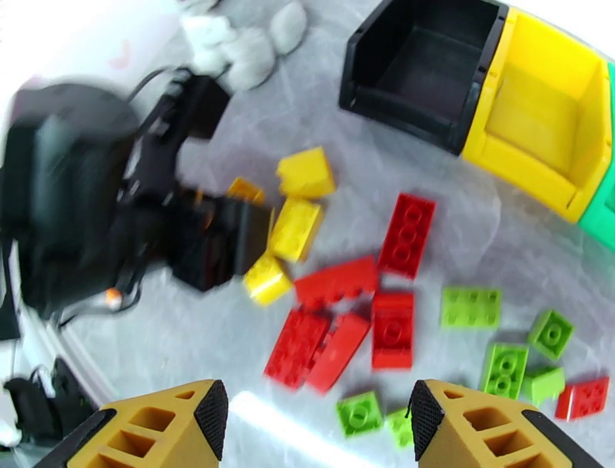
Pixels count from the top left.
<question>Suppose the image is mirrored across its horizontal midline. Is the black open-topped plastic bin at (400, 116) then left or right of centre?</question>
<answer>Right.</answer>
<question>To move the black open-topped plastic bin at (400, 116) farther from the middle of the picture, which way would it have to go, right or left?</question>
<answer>Right.</answer>
